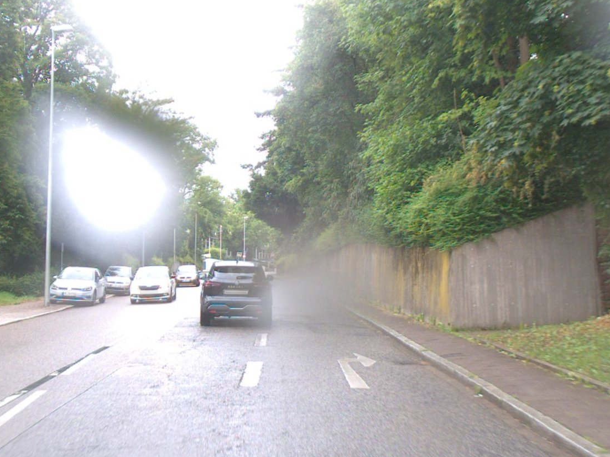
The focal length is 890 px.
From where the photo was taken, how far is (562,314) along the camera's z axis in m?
19.6

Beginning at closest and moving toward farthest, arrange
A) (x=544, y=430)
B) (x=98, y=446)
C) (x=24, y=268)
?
(x=98, y=446) → (x=544, y=430) → (x=24, y=268)

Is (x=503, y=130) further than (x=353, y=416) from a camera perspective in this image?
Yes

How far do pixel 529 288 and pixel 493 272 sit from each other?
2.85 feet

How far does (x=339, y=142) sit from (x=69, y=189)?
51.4 ft

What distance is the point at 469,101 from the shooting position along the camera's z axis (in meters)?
21.6

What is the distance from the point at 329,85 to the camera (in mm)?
36034

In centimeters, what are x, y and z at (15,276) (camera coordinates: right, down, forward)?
(-1532, 239, 4671)

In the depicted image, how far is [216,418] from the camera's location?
887 cm

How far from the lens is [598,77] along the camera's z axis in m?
14.4

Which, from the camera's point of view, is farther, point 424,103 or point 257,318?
point 424,103

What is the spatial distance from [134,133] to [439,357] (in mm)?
62124

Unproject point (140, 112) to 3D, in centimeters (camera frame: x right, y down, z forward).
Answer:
(-1320, -886, 7155)

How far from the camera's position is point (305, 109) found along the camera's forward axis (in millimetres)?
39042

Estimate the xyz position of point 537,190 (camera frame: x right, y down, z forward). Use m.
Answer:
(5.15, -0.80, 19.94)

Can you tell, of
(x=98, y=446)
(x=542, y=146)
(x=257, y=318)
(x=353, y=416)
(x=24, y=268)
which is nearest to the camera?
(x=98, y=446)

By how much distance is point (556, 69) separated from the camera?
1504 cm

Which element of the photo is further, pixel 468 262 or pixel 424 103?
pixel 424 103

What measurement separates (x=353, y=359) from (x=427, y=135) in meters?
9.84

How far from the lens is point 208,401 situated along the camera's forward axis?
9.91 meters

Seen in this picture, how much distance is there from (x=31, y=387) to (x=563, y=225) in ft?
42.0

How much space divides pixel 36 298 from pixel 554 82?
2846cm

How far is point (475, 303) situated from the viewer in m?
19.6
